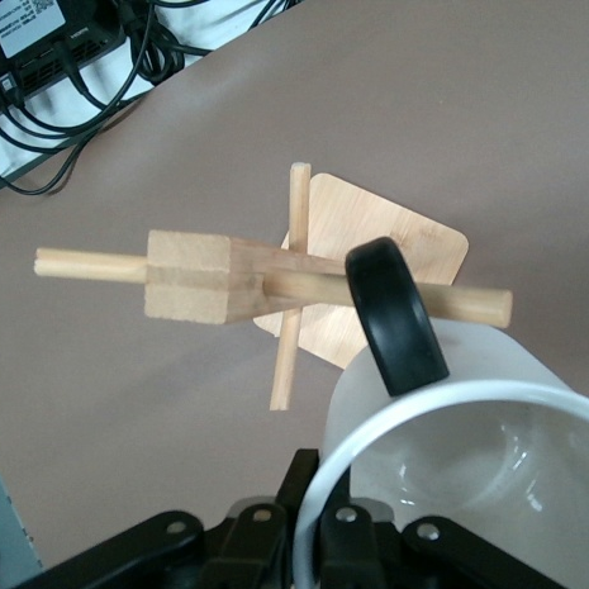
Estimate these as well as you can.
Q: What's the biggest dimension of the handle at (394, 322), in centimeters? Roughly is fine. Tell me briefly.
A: close to 4 centimeters
